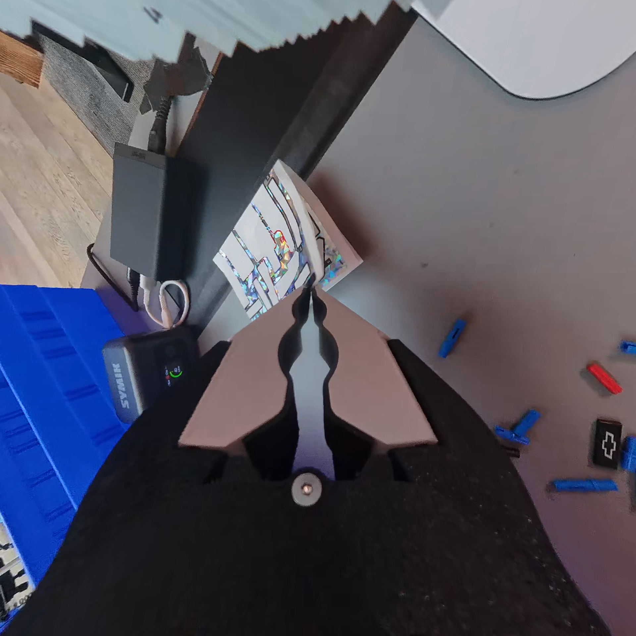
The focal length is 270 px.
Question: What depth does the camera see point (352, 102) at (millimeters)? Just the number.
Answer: 161

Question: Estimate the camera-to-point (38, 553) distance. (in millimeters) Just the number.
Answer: 286

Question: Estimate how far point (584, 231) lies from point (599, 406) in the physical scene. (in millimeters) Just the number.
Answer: 87

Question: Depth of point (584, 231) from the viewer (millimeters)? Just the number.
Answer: 125

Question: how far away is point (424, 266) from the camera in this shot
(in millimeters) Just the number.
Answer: 159

